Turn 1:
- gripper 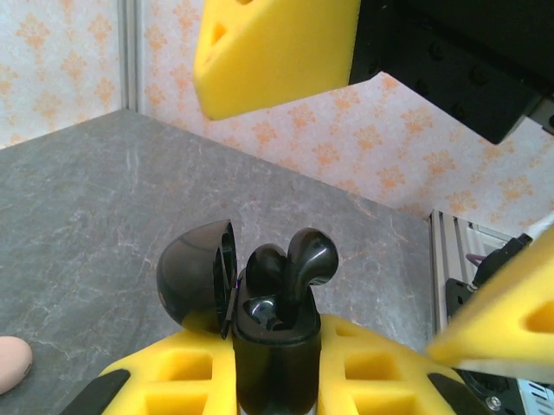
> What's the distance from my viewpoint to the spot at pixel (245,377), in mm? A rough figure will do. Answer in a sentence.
Seen from the camera, the spot at pixel (245,377) lies at a depth of 73 mm.
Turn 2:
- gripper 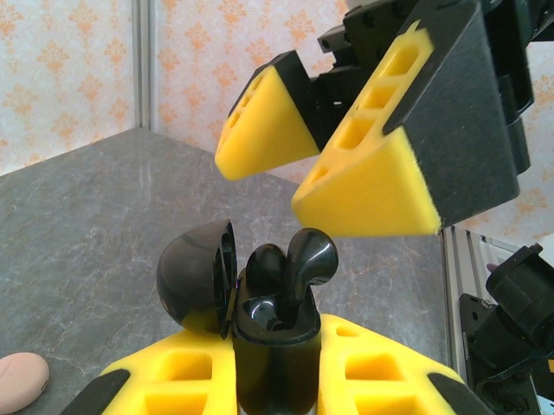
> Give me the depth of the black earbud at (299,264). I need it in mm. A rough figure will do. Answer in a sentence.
The distance between the camera and the black earbud at (299,264) comes out to 79 mm.
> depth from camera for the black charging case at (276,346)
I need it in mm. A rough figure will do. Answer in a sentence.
The black charging case at (276,346) sits 68 mm from the camera.
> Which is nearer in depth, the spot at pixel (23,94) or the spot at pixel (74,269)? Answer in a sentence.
Between the spot at pixel (23,94) and the spot at pixel (74,269), the lens is nearest to the spot at pixel (74,269).
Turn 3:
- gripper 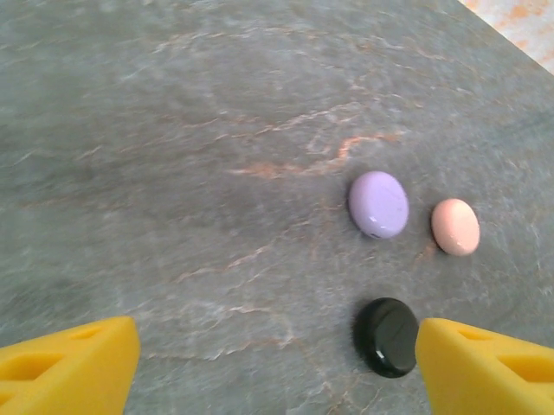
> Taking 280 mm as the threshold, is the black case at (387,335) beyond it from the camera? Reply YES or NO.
NO
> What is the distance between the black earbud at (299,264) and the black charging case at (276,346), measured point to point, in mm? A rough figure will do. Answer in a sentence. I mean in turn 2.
Going straight from the black earbud at (299,264) to the black charging case at (276,346) covers 19 mm.
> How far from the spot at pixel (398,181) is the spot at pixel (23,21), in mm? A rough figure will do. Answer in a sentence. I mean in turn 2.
Taking depth into account, the spot at pixel (23,21) and the spot at pixel (398,181) are 669 mm apart.
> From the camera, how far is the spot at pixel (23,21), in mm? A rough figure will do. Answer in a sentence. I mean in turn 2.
The distance from the camera to the spot at pixel (23,21) is 525 mm.
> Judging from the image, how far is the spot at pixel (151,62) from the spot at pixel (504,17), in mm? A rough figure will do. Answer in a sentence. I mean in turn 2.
In the real scene, the spot at pixel (151,62) and the spot at pixel (504,17) are separated by 791 mm, point to point.
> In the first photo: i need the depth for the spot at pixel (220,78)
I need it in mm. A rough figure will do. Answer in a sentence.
Along the camera's viewing axis, the spot at pixel (220,78) is 84 mm out.
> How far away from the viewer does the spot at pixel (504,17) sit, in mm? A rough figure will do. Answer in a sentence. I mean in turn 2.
In camera coordinates, the spot at pixel (504,17) has a depth of 95 mm.
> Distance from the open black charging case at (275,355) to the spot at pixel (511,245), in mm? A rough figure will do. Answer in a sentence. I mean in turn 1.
The vector from the spot at pixel (511,245) to the open black charging case at (275,355) has a length of 371 mm.
